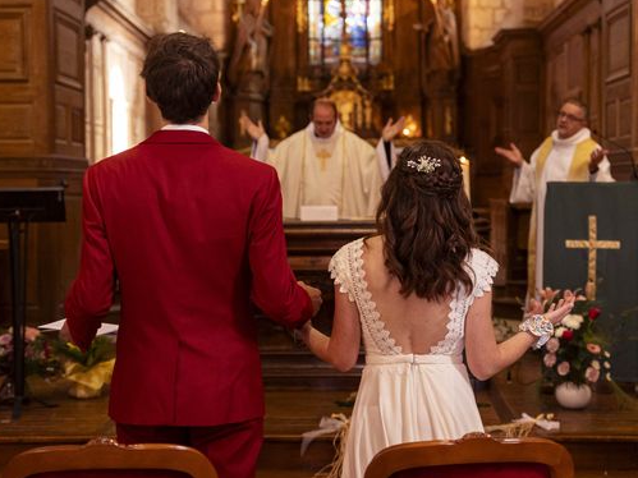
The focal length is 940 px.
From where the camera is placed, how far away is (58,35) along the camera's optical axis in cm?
788

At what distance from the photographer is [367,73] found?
18.2 metres

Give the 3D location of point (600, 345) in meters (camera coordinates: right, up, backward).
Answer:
(1.46, -0.55, -4.86)

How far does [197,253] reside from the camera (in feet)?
7.59

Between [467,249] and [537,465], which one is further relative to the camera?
[467,249]

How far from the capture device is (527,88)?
495 inches

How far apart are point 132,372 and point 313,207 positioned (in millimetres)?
3512

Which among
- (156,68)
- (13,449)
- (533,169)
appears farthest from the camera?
(533,169)

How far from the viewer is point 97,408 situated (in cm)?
495

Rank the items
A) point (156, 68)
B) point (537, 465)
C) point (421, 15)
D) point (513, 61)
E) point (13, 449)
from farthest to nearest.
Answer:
point (421, 15)
point (513, 61)
point (13, 449)
point (156, 68)
point (537, 465)

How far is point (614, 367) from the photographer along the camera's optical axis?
5.23 m

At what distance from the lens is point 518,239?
914 cm

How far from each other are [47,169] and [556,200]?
431 cm

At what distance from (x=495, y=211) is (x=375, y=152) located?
251 centimetres

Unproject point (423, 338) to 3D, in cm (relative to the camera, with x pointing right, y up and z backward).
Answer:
(29, -27, -256)

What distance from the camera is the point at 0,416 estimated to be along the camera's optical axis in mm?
4812

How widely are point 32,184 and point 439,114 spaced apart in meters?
10.2

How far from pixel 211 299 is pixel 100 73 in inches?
355

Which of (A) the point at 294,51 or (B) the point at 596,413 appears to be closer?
(B) the point at 596,413

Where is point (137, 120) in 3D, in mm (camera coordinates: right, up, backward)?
(-2539, 1654, -13095)

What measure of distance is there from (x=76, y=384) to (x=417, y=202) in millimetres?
3346

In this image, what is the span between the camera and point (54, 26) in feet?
25.5

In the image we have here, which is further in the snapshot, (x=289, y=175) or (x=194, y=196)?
(x=289, y=175)
